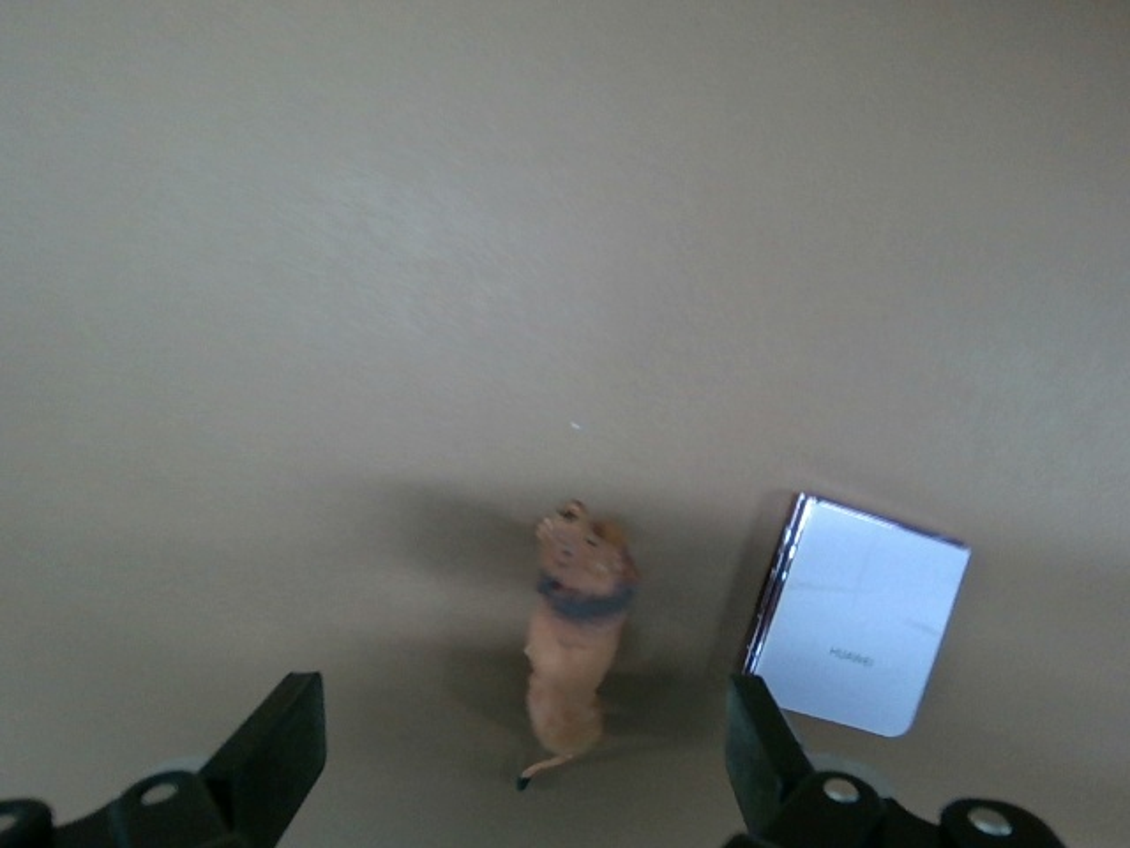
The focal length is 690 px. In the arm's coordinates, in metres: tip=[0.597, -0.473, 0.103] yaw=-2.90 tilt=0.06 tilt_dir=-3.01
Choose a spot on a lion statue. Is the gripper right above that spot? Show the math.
Lion statue: pixel (576, 643)
Going straight down, the gripper lands at: (527, 561)
Gap right in the picture ~ 0.017 m
Gap up in the picture ~ -0.023 m
Picture right, in the arm's axes = (cos(yaw), sin(yaw)) = (cos(-2.90), sin(-2.90)) = (-0.971, -0.239)
Picture up, in the arm's axes = (-sin(yaw), cos(yaw)) = (0.239, -0.971)
Move = gap right * picture right + gap up * picture up = 0.017 * (-0.971, -0.239) + (-0.023) * (0.239, -0.971) = (-0.022, 0.018) m
Target = tip + move = (0.597, -0.473) + (-0.022, 0.018) = (0.575, -0.455) m
Distance to move = sqrt((-0.022)**2 + 0.018**2) = 0.028 m
Lined up (within 0.02 m)? 0.028 >= 0.02, so no
